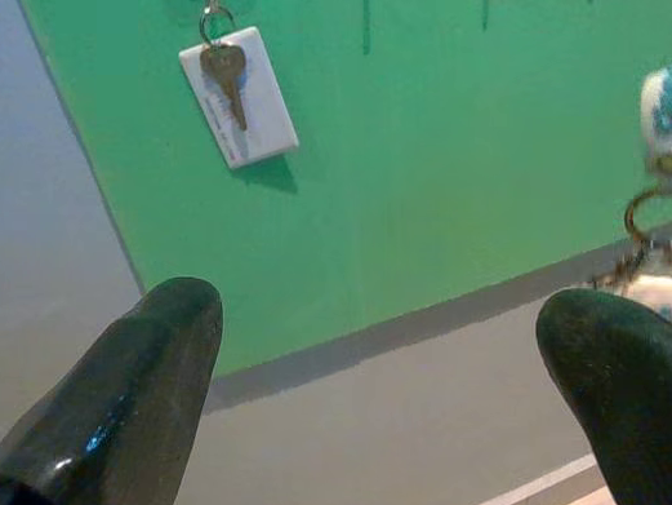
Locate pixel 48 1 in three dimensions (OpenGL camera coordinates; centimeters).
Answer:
(-15.0, 13.1, -27.9)

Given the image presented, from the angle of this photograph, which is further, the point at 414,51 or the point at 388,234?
the point at 388,234

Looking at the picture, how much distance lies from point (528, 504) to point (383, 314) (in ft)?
1.77

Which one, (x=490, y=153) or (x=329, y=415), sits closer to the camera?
(x=490, y=153)

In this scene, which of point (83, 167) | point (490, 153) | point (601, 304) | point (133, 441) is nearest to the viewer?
point (133, 441)

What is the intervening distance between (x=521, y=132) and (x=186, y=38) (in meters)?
0.27

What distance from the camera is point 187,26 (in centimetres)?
30.4

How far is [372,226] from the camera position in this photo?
0.42m

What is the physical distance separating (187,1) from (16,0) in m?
0.09

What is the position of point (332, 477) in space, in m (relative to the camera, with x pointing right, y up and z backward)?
(-0.005, -0.262, -0.610)

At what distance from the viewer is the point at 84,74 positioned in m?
0.30

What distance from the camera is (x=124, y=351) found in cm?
7.1

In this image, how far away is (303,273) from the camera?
0.42 meters

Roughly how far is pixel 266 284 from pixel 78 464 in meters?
0.36

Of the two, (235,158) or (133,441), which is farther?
(235,158)

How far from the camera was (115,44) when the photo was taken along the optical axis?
29.8cm

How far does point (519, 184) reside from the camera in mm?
452

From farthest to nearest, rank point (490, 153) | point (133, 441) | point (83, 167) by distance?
point (490, 153)
point (83, 167)
point (133, 441)

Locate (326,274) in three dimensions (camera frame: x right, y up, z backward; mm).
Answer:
(-7, -18, -427)

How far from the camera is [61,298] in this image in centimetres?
37.6

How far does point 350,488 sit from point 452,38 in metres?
0.52

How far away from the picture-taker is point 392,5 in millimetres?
341

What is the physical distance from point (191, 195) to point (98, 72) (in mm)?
91
